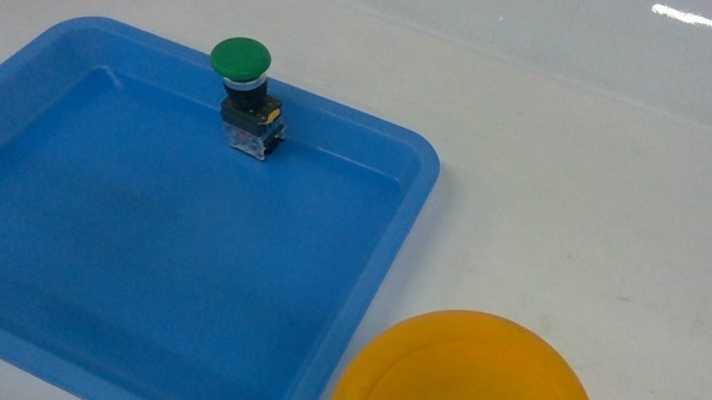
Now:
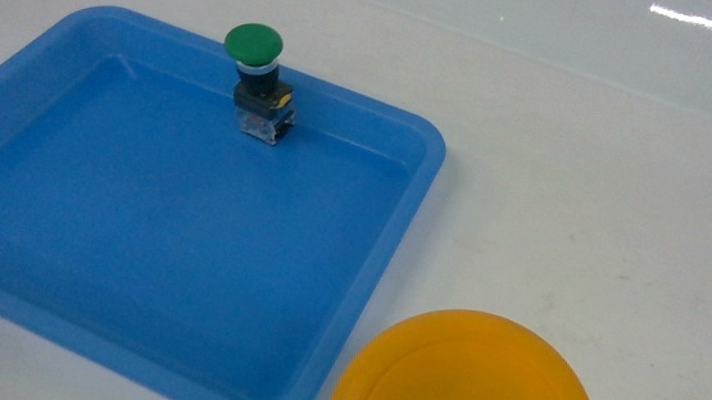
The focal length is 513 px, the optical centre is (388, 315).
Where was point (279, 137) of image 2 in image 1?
[268, 153]
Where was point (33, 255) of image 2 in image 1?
[13, 276]
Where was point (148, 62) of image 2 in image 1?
[135, 73]
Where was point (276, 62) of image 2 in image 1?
[264, 76]
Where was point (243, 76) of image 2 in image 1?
[230, 91]
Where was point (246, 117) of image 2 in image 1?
[235, 132]
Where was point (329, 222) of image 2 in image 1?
[319, 241]
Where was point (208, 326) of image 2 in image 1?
[193, 351]
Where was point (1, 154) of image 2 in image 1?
out of view
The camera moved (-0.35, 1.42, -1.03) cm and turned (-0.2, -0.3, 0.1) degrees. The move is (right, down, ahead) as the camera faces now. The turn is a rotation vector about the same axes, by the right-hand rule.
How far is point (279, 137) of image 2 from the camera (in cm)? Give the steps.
Same point in image 1: (268, 153)
Lens distortion: small
With the camera's turn undone = (268, 153) rotated by (0.2, 0.3, -0.1) degrees = (270, 151)
Parallax in y = 151 - 137 = 14 px
Pixels from centre = 151 - 315 = -164 px
Depth = (focal length * move down - pixels from centre * move ahead) / parallax = (513 * 1.42 - (-164) * (-1.03)) / 14 = (728.46 - 168.92) / 14 = 559.54 / 14 = 40.0 cm
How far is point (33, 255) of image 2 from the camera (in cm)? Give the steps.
Same point in image 1: (13, 276)
Lens distortion: small
With the camera's turn undone = (13, 276) rotated by (0.2, 0.3, -0.1) degrees = (17, 275)
Parallax in y = 275 - 255 = 20 px
Pixels from centre = 275 - 315 = -40 px
Depth = (focal length * move down - pixels from centre * move ahead) / parallax = (513 * 1.42 - (-40) * (-1.03)) / 20 = (728.46 - 41.2) / 20 = 687.26 / 20 = 34.4 cm
